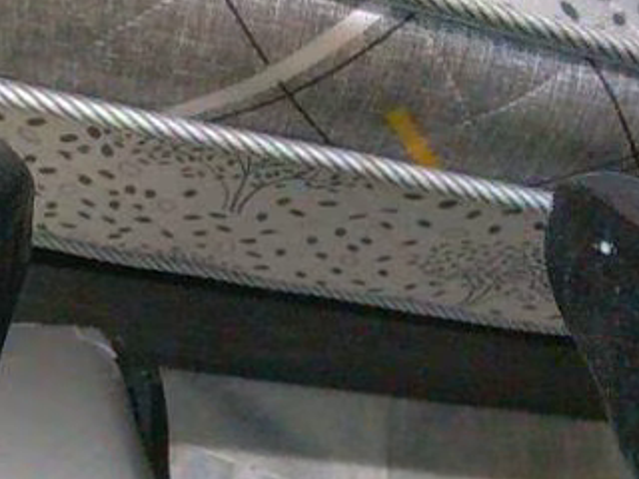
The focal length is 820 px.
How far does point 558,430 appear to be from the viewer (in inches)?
27.16

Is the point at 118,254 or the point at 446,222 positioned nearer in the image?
the point at 446,222

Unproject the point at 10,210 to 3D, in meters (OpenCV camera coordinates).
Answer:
(-0.033, -0.003, 0.086)

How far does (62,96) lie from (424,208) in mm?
152

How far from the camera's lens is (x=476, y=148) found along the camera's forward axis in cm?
30.3

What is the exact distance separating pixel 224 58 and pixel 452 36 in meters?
0.077

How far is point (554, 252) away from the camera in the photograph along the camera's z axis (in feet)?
0.339

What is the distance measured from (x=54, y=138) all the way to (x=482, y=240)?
7.36 inches

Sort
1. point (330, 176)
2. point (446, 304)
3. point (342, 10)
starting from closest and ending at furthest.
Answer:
point (342, 10) → point (330, 176) → point (446, 304)

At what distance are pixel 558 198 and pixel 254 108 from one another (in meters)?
0.189

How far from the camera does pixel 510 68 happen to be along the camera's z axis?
0.281 metres

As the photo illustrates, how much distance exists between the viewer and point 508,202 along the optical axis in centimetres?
32.2

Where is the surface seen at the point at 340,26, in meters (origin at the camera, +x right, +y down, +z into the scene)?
(0.007, -0.069, 0.262)

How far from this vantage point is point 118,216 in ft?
1.167

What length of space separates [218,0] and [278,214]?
0.118m

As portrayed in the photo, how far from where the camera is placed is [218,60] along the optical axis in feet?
0.857

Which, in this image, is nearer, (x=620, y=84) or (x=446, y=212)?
(x=620, y=84)

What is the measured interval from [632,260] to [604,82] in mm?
224

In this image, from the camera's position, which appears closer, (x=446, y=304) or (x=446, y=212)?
(x=446, y=212)

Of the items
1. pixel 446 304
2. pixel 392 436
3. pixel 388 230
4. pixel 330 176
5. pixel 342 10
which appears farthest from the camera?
pixel 392 436

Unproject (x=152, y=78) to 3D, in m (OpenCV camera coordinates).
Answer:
(-0.056, -0.054, 0.266)

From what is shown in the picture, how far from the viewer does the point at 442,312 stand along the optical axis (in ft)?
1.487

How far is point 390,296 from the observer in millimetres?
431
